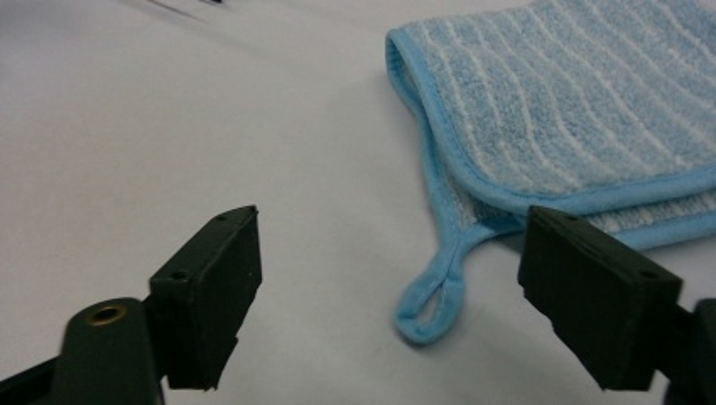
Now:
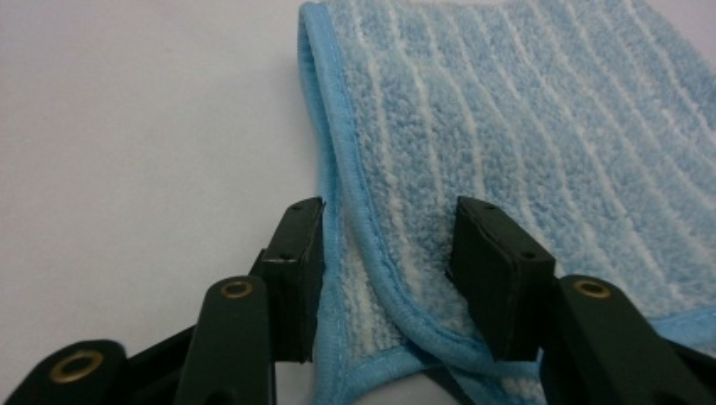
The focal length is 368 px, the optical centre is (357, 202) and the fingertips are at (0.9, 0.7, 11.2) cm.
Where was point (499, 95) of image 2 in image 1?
[533, 61]
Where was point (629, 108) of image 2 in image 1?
[637, 54]
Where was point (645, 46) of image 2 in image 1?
[649, 6]
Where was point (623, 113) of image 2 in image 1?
[632, 58]
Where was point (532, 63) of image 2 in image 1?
[556, 39]
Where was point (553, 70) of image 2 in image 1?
[572, 40]
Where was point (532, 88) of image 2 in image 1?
[558, 54]
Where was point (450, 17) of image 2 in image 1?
[489, 20]
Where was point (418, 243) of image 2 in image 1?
[486, 150]
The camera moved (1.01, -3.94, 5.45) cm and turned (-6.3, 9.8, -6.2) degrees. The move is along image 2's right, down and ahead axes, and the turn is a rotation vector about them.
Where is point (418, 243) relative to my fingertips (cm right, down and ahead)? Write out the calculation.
Match in image 1: (486, 150)
Lens distortion: small
Corrected for the turn = (486, 150) rotated by (6.3, -9.8, 6.2) degrees = (427, 122)
Disparity in y = 122 - 243 = -121 px
Pixels from centre = 122 - 202 = -80 px
Depth = (focal length · move down - pixels from centre · move ahead) / disparity = (368 · (-3.94) - (-80) · 5.45) / (-121) = (-1449.92 - (-436)) / (-121) = -1013.92 / (-121) = 8.4 cm
Right of the camera = (x - centre x) · depth / focal length = (418 - 357) · 8.4 / 368 = 1.4 cm
Down from the camera = (y - centre y) · depth / focal length = (243 - 202) · 8.4 / 368 = 0.9 cm
Offset = (right, down, depth) - fingertips = (1.4, 0.9, 8.4) - (0.9, 0.7, 11.2) = (0.5, 0.2, -2.8) cm
If I closed now, would that point be between the fingertips? maybe
